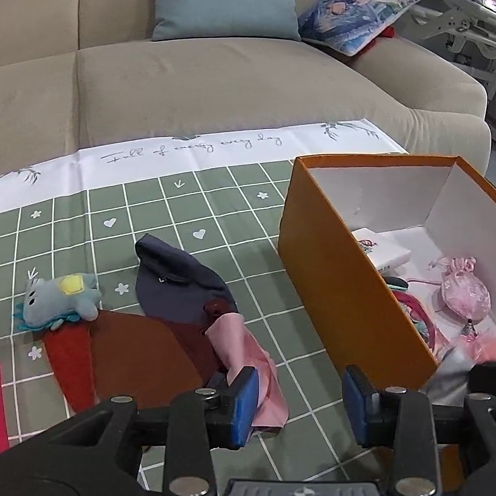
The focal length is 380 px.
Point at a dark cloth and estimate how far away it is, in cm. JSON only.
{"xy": [174, 286], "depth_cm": 34.5}
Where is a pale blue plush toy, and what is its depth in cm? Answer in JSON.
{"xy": [50, 303], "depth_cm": 27.1}
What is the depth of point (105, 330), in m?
0.296
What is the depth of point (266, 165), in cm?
51.0
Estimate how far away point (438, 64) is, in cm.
90.7
